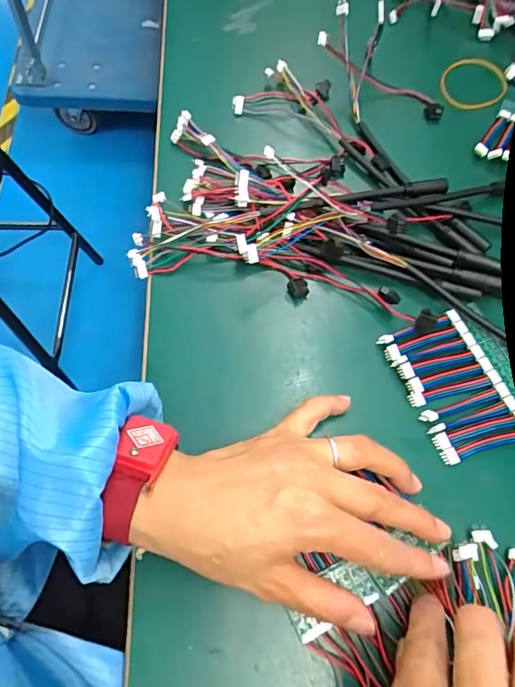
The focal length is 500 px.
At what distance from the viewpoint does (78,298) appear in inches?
52.24

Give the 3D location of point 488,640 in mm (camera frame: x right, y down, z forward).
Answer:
(96, 123, 211)

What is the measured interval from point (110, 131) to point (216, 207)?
3.805 ft

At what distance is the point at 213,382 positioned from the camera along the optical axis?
336mm

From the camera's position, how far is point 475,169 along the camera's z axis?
41.5cm

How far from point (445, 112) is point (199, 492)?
15.21 inches

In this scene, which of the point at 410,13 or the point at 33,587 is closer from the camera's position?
the point at 33,587

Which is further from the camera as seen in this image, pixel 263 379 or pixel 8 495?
pixel 263 379

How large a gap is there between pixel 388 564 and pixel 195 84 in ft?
1.67

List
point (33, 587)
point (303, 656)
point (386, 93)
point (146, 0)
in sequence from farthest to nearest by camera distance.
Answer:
point (146, 0)
point (386, 93)
point (33, 587)
point (303, 656)

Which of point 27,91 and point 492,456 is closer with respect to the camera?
point 492,456

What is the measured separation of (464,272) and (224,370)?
0.589ft

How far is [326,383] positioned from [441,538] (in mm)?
112

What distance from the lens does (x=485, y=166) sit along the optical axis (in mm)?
416

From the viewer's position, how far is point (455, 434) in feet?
1.03

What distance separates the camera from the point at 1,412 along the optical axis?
0.26 meters

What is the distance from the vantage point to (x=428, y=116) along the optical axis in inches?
17.32

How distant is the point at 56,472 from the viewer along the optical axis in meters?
0.22

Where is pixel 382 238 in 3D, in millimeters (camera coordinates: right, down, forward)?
(90, -76, 365)

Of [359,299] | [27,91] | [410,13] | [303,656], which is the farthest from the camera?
[27,91]

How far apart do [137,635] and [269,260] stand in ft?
0.81

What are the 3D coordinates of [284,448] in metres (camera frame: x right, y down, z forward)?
(0.014, 0.056, 0.272)

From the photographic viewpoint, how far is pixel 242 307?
35.7cm
